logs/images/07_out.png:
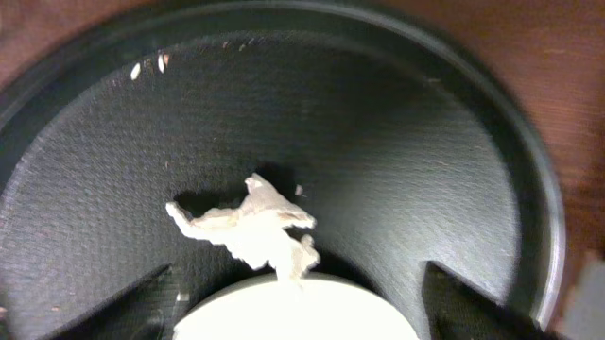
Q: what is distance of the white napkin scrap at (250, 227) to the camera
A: 154 mm
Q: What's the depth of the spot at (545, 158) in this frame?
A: 191 mm
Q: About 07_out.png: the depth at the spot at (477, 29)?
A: 170 mm
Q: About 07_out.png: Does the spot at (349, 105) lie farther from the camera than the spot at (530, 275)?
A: no
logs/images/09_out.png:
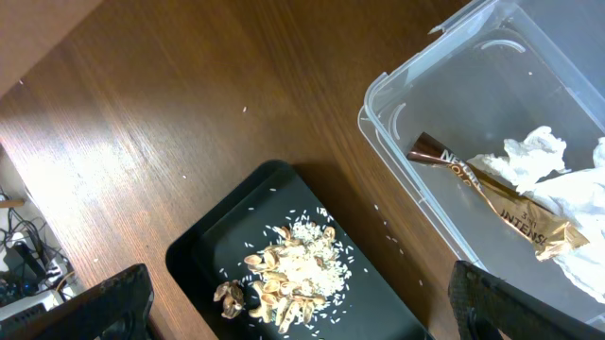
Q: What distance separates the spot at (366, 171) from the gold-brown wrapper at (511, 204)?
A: 138 mm
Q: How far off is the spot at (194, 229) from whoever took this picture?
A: 348 mm
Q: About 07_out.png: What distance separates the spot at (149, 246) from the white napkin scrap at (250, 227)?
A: 67 mm
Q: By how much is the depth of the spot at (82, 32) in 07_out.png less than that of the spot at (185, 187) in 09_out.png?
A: 244 mm
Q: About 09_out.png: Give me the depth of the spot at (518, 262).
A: 306 mm
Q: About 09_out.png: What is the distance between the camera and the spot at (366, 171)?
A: 334 mm
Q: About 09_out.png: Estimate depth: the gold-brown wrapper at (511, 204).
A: 281 mm
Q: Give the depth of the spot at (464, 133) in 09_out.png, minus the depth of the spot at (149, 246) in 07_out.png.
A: 135 mm
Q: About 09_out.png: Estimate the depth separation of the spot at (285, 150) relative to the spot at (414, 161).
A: 58 mm
